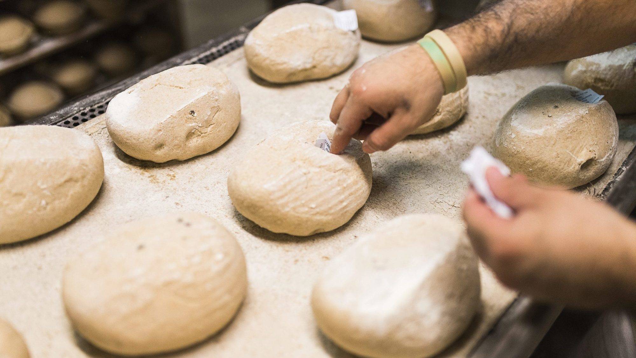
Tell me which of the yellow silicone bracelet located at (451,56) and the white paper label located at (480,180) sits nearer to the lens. white paper label
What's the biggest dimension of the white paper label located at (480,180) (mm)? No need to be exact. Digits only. 69
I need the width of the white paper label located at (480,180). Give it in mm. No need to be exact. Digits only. 36
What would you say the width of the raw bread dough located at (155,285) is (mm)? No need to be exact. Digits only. 178
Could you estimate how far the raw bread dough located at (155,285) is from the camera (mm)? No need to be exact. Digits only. 581
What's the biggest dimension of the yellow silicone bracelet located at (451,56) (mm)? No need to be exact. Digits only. 71
